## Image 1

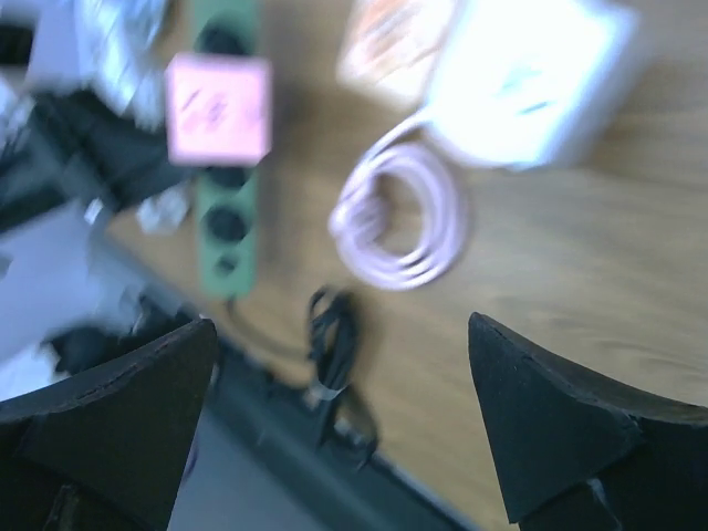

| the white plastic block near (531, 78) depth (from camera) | 6.6 inches |
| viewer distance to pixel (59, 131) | 12.0 inches |
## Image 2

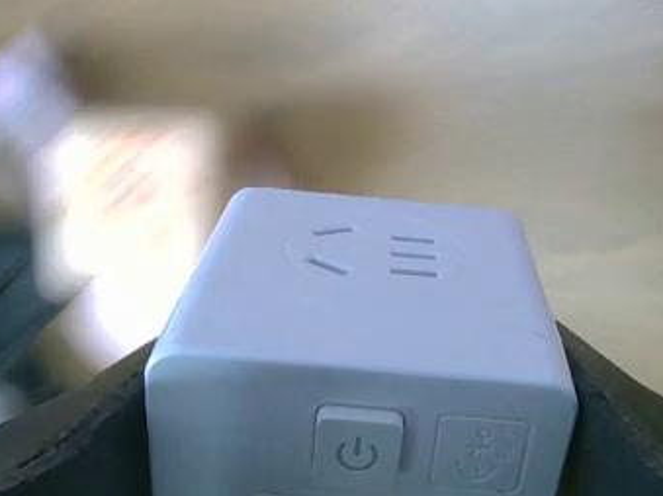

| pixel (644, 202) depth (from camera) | 10.2 inches |
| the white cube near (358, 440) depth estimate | 4.0 inches |
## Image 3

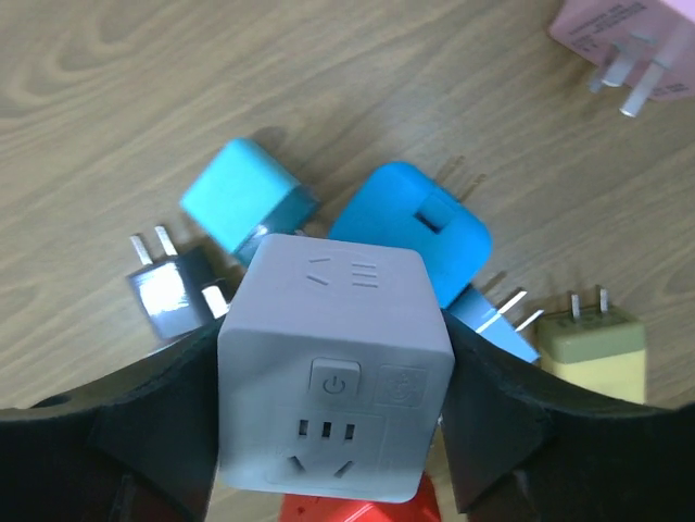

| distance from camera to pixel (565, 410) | 2.5 inches |
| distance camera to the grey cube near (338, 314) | 4.3 inches |
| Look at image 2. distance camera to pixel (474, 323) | 4.3 inches |
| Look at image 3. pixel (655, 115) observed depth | 7.7 inches |
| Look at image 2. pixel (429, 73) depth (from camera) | 11.6 inches |
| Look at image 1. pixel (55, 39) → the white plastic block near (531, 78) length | 26.5 inches |
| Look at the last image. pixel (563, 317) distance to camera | 8.3 inches |
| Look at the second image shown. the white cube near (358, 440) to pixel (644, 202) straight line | 7.6 inches |
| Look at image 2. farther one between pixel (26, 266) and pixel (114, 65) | Pixel (114, 65) |
